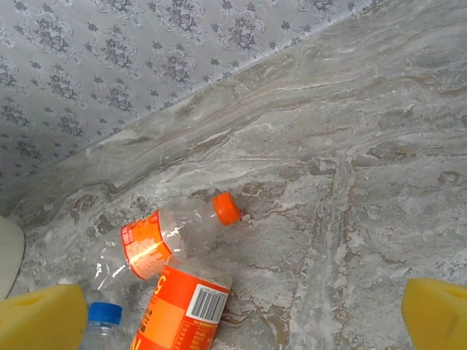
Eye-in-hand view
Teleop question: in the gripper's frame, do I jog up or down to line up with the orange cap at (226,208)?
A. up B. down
B
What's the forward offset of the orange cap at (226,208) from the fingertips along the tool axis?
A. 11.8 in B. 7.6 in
B
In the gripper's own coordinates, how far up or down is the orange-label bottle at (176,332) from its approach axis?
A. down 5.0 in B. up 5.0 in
A
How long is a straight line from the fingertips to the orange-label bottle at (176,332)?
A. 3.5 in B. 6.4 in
B
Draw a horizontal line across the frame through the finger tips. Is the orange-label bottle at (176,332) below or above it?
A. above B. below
B
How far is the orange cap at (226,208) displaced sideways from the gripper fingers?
left 0.6 in
